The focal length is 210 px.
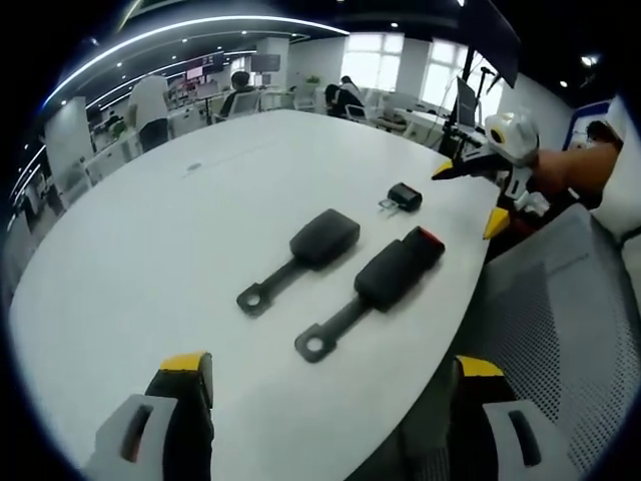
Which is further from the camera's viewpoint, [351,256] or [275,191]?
[275,191]

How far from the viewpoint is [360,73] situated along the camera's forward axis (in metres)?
2.550

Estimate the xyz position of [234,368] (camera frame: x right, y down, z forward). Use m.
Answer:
(-0.076, 0.092, 0.143)

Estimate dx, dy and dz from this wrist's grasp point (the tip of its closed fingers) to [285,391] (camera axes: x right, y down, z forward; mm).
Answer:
(-37, 47, 23)

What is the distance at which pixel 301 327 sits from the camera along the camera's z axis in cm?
18.1

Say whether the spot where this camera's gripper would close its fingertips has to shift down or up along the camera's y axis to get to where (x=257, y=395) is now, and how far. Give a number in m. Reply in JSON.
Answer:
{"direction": "down", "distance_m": 0.050}

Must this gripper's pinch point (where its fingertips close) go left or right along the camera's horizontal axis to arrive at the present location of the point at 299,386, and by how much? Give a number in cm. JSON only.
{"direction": "left", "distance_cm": 2.6}

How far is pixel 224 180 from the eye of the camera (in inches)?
13.26

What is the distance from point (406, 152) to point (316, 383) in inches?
23.92

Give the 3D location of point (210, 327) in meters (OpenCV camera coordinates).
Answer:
(-0.107, 0.066, 0.164)

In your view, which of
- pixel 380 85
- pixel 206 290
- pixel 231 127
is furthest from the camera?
pixel 380 85

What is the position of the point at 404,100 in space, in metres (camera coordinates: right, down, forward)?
(1.154, -2.362, 2.486)

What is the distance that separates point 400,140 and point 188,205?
665 millimetres

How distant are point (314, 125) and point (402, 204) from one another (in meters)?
0.519

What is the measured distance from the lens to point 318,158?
1.403ft

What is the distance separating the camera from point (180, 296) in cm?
17.8

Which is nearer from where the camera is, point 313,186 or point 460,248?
point 460,248

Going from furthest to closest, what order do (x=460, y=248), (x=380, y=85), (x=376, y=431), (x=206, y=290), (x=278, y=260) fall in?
1. (x=380, y=85)
2. (x=460, y=248)
3. (x=278, y=260)
4. (x=206, y=290)
5. (x=376, y=431)

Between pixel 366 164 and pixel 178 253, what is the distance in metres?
0.393

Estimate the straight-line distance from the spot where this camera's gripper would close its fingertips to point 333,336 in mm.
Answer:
61

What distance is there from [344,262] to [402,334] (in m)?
0.101

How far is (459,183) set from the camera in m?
0.447

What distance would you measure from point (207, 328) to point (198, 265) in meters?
0.082

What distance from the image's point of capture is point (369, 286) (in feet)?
0.641

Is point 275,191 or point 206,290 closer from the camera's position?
point 206,290

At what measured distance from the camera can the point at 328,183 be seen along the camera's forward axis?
35.4 centimetres

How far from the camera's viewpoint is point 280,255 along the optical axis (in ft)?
0.776
